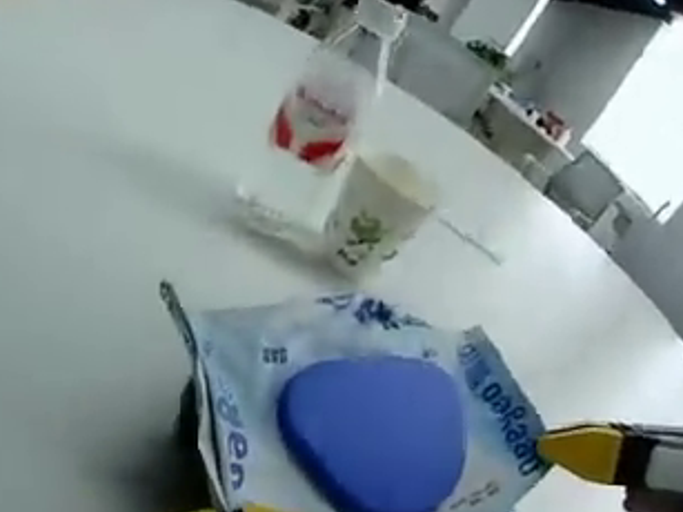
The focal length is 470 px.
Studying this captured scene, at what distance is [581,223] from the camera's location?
8.684ft

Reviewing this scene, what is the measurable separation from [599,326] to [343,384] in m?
0.630

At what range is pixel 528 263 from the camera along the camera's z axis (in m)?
0.628

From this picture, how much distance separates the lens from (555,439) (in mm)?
221

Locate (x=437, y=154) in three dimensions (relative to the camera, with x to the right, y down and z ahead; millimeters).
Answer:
(161, -165, 750)

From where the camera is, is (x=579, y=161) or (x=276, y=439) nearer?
(x=276, y=439)

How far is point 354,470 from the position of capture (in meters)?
0.153

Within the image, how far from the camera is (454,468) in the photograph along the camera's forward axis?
0.596 feet

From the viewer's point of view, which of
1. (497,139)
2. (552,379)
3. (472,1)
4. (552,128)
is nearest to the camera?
(552,379)

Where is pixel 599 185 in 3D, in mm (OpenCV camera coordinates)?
(1709, -480, 2720)

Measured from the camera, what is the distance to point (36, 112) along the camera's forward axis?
0.971 feet

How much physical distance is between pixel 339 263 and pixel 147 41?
1.305ft

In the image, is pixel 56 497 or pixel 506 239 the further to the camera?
pixel 506 239

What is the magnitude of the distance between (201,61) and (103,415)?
0.484 metres

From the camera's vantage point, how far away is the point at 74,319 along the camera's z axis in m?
0.197

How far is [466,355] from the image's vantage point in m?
0.261

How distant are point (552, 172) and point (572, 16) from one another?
3.621m

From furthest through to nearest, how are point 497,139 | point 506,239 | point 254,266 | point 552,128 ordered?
point 497,139 → point 552,128 → point 506,239 → point 254,266

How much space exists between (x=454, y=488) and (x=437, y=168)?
1.882 ft

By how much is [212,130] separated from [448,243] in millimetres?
269

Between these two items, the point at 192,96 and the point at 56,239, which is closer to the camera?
the point at 56,239

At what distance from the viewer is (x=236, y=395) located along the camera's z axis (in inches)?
5.93

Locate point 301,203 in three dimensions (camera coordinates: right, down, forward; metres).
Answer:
(-0.027, -0.036, 0.318)
